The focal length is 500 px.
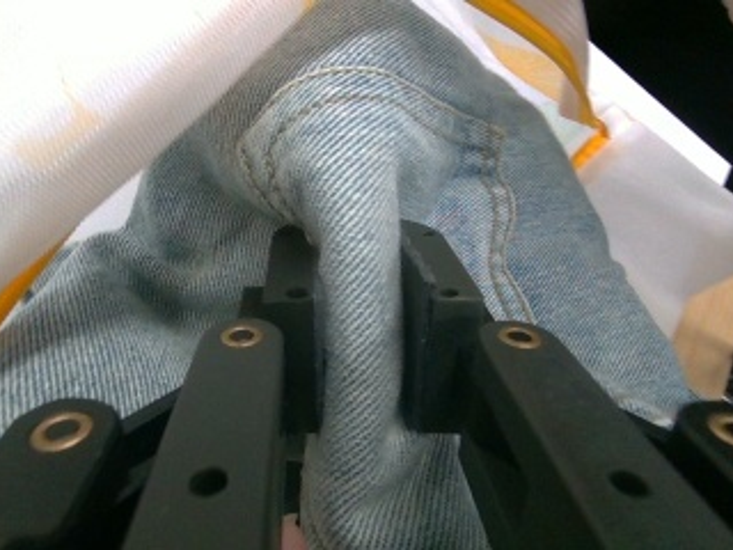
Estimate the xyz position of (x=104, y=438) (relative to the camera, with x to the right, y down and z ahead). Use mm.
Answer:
(-30, 19, 54)

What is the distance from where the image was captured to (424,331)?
0.079 metres

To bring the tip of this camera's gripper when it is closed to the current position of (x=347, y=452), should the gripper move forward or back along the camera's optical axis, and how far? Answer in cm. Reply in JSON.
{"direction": "back", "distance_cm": 2.7}

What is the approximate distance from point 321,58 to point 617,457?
77mm

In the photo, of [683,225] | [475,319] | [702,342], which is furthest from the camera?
[702,342]

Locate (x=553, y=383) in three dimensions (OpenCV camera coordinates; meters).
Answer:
(0.024, 0.014, 0.067)

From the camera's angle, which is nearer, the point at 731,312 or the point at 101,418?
the point at 101,418

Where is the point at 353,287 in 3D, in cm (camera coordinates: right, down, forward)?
(-0.2, 0.2, 8.3)

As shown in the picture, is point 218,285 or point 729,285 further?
point 729,285

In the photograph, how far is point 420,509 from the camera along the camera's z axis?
3.31 inches

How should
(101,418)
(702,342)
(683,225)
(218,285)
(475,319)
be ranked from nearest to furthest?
(101,418), (475,319), (218,285), (683,225), (702,342)

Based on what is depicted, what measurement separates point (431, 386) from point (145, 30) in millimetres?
88

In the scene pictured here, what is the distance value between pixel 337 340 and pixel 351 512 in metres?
0.028

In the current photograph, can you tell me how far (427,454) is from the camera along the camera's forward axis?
0.284ft

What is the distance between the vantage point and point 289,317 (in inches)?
3.00

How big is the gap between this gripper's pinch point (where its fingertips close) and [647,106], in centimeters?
35.4

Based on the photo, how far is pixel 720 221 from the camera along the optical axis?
0.243m

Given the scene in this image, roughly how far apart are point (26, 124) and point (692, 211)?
10.79 inches

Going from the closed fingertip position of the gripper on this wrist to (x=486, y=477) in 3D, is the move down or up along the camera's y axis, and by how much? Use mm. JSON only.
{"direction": "down", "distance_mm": 34}

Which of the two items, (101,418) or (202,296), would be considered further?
(202,296)

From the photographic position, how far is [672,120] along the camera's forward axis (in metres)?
0.380

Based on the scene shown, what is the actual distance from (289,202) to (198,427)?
0.160 feet

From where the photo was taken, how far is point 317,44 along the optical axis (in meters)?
0.091

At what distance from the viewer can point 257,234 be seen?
103 mm

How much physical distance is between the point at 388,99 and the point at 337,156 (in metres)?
0.015

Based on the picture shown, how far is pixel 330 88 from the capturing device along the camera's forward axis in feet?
0.292

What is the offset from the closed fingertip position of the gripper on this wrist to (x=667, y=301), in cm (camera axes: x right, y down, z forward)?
(15.8, 1.8, 16.0)
